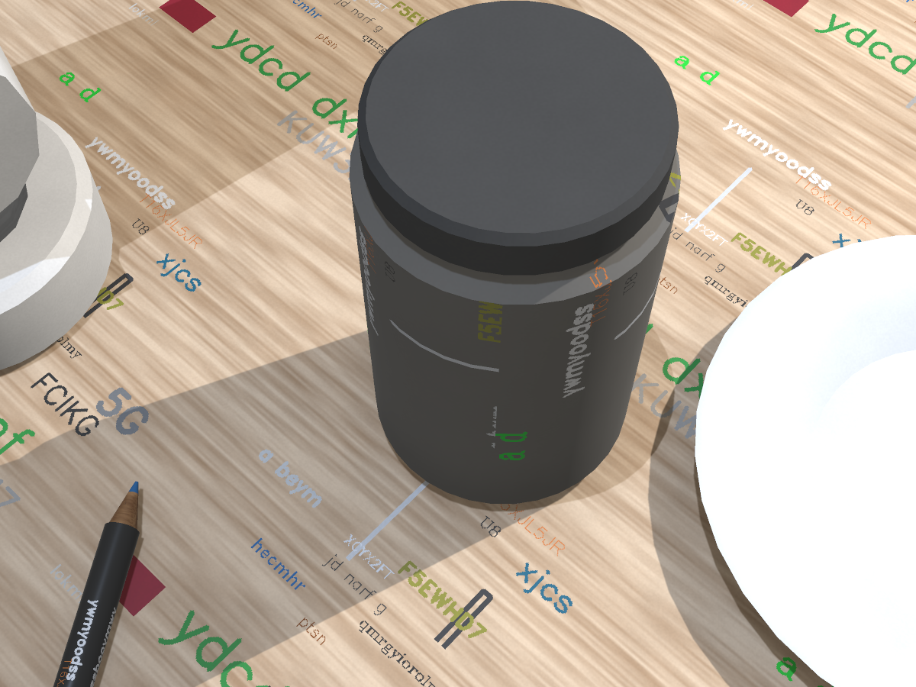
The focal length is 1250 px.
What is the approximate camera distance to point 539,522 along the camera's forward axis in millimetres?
377

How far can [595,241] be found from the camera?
27.0cm

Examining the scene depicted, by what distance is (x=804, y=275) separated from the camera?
40.4cm

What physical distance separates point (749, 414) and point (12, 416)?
0.231 m

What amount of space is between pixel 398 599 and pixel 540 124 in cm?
15.4

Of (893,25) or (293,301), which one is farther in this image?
(893,25)

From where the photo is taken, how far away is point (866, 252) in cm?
40.9

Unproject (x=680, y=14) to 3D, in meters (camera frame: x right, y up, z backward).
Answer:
(0.087, 0.128, -0.486)

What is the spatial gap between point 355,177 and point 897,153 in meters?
0.241

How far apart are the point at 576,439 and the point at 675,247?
10.9 cm

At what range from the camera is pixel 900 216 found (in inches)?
17.16

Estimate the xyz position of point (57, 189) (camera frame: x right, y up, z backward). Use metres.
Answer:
(-0.128, 0.049, -0.398)

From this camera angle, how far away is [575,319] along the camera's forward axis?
289 millimetres

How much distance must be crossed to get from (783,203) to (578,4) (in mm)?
118

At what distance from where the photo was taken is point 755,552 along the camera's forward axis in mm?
357

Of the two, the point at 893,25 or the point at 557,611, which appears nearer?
the point at 557,611

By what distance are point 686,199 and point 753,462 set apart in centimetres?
10.9

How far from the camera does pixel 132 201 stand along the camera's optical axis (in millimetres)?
440

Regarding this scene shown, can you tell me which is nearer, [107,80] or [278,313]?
[278,313]

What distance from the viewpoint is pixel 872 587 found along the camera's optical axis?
0.362 meters

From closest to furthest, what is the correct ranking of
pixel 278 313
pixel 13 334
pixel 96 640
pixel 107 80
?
pixel 96 640, pixel 13 334, pixel 278 313, pixel 107 80

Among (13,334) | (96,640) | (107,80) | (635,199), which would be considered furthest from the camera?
(107,80)

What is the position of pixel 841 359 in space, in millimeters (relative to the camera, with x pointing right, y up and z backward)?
(122, -5, -398)
